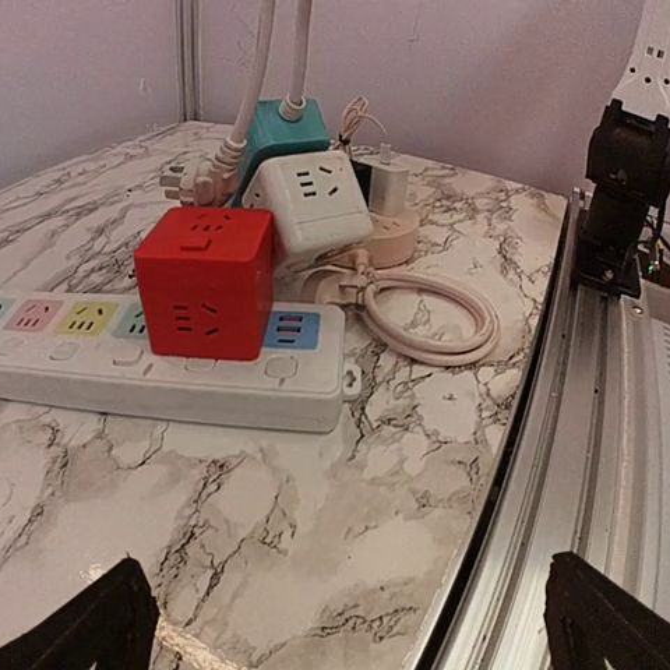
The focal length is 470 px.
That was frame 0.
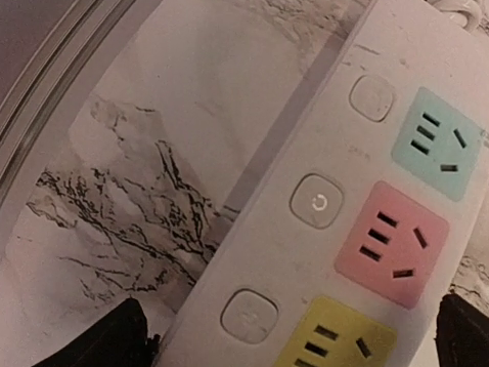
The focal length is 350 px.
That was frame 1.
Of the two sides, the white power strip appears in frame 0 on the left.
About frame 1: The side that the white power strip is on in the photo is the right.
